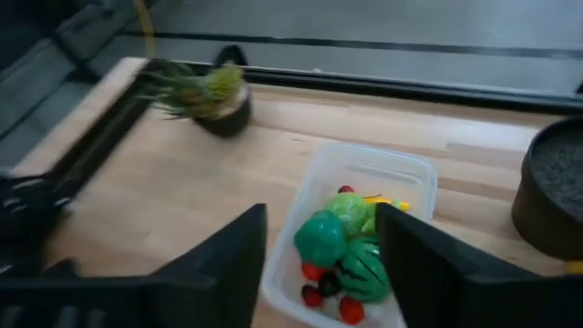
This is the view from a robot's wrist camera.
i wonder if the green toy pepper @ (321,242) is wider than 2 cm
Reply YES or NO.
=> YES
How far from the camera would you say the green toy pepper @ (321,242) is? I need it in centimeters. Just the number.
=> 26.9
